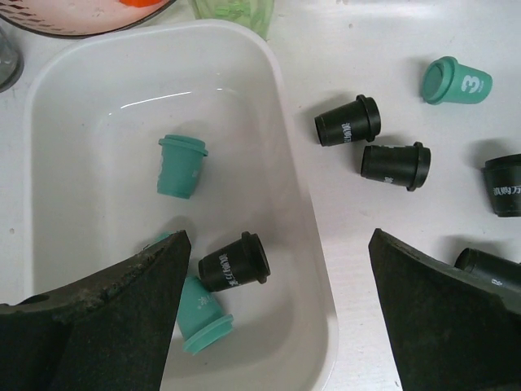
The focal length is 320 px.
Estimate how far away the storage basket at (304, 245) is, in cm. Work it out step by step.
Real size ≈ 16.4 cm
Opposite edges: (28, 205), (311, 205)
Size in pixels = 311 - 28 = 283 px
Depth = focal length × real size / size in pixels = 320 × 16.4 / 283 = 18.5 cm
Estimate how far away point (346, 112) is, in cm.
23.3
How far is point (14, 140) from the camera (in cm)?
26.0
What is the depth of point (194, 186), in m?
0.24
